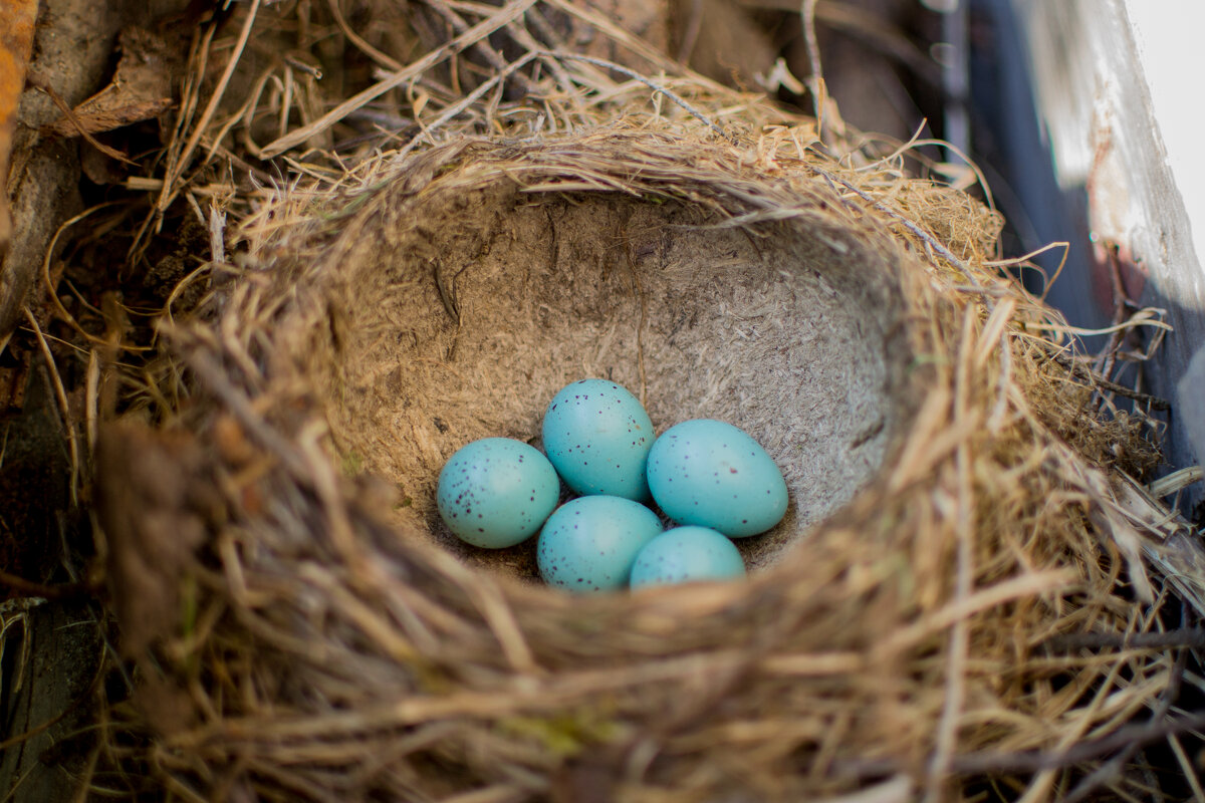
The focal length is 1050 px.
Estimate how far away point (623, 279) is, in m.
0.193
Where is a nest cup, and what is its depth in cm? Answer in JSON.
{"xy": [615, 315], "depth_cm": 19.5}
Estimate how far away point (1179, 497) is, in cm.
17.1
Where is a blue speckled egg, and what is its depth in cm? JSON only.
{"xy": [716, 478], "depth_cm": 16.8}
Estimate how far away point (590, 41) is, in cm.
22.7
